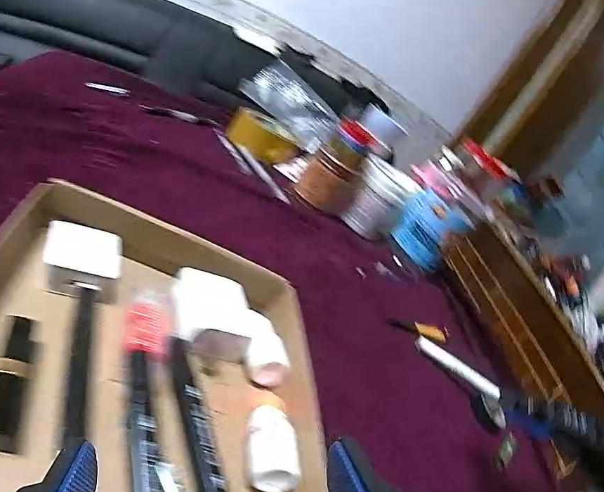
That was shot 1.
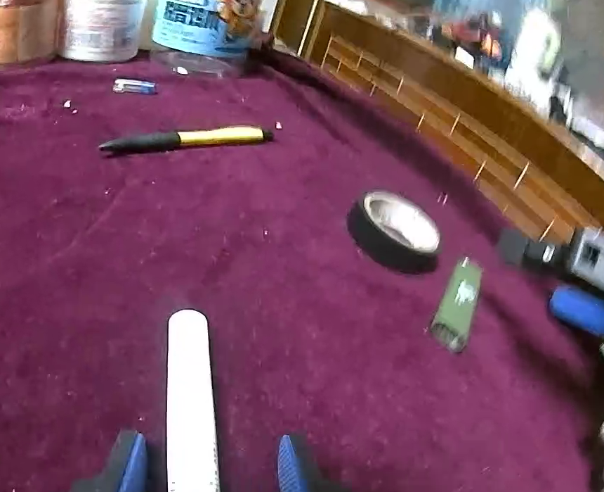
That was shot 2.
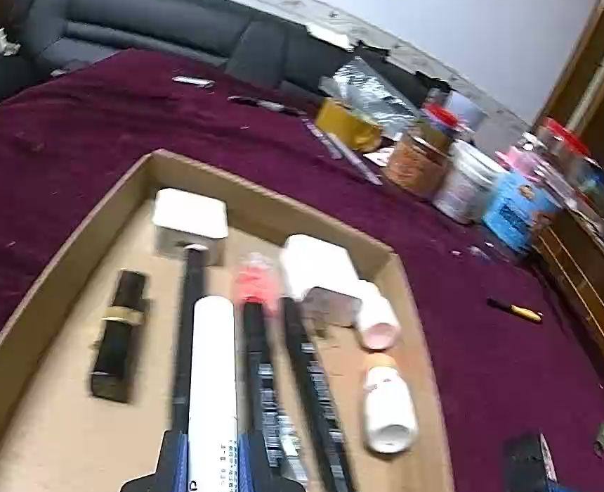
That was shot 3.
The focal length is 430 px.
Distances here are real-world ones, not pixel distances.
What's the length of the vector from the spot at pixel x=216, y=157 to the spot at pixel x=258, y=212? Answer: 127 mm
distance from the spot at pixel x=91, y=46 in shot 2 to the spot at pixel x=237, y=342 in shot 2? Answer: 345 mm
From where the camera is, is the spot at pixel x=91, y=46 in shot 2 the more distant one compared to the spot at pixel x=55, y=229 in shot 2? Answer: yes
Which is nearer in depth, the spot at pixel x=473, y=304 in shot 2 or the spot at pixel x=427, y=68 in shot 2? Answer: the spot at pixel x=473, y=304 in shot 2
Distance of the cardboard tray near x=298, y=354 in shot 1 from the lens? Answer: 286 mm
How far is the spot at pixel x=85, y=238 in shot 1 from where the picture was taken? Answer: 256 mm
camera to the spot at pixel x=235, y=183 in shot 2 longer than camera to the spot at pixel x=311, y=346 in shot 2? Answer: yes
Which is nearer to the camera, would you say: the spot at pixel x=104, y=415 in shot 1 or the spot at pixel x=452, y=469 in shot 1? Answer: the spot at pixel x=104, y=415 in shot 1
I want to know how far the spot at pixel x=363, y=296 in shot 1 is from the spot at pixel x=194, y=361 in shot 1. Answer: 281 mm
